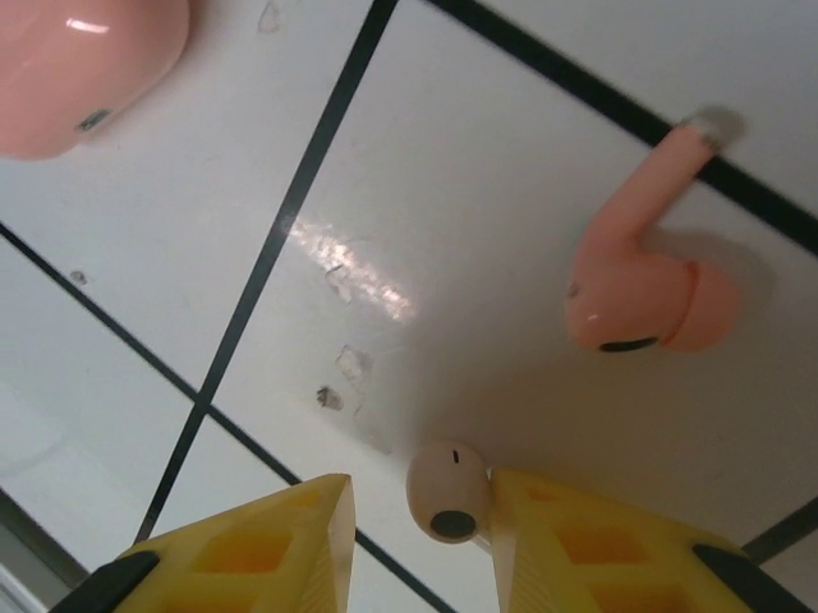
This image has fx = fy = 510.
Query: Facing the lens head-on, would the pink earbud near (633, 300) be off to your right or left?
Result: left
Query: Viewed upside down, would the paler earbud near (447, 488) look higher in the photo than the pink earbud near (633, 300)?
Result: yes
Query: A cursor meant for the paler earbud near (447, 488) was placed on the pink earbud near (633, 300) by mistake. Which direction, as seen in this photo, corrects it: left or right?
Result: left
